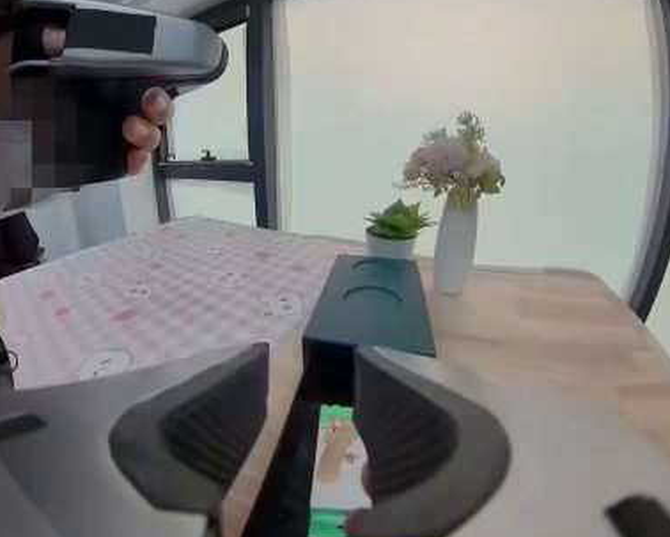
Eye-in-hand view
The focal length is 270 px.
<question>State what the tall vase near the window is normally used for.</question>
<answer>It is used for holding and displaying flowers.</answer>
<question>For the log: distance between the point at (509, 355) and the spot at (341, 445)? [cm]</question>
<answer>28.7</answer>
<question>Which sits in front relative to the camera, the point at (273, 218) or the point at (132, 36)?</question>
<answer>point at (132, 36)</answer>
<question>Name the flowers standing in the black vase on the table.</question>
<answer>The vase is white; it holds pale pink flowers.</answer>
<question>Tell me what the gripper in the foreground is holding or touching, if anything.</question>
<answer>Nothing clearly; its jaws look open.</answer>
